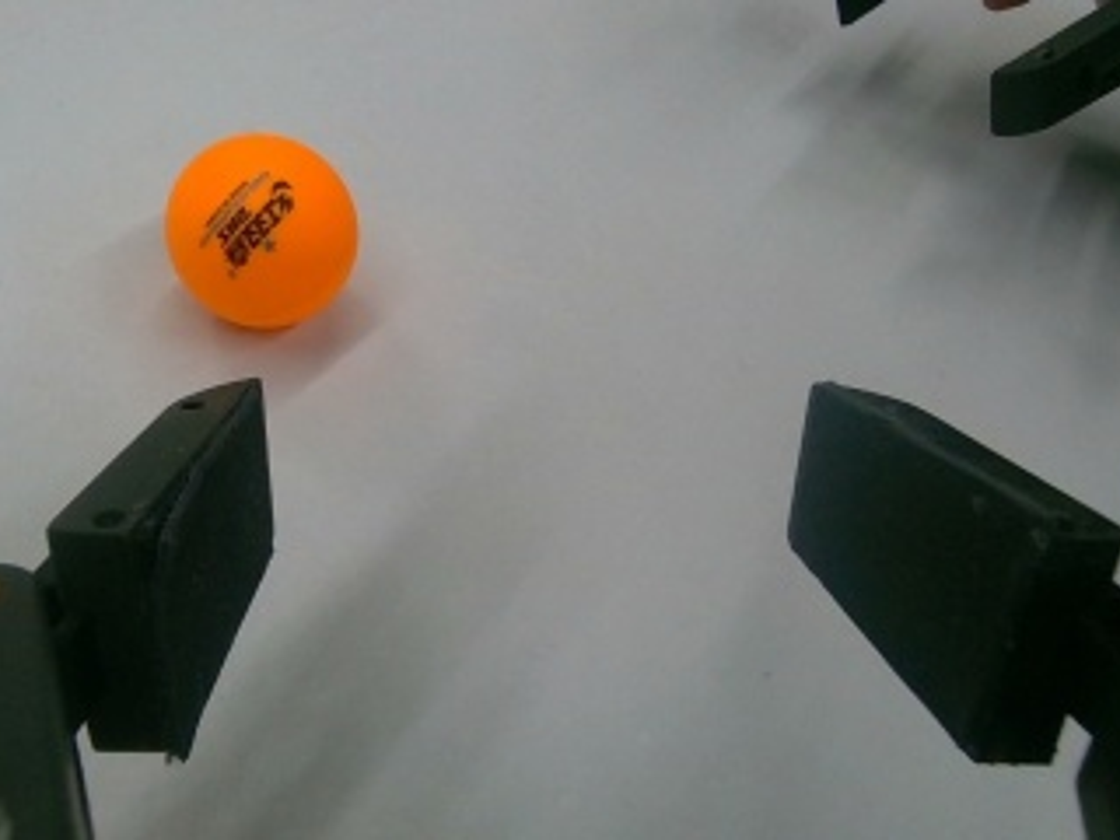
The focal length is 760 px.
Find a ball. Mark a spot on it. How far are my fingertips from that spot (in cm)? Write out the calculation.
Where the fingertips would meet: pixel (524, 463), depth ≈ 11.2 cm
Ball: pixel (260, 215), depth ≈ 14.3 cm
Forward = object depth − fingertip depth = 14.3 − 11.2 = 3.1 cm
Right of the fingertips ≈ -4.7 cm
Down from the fingertips ≈ -4.5 cm
Distance = √(forward² + right² + down²) = √(3.1² + (-4.7)² + (-4.5)²) = 7.2 cm
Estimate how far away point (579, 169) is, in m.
0.227
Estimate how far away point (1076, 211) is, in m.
0.266
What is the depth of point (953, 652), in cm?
7.4
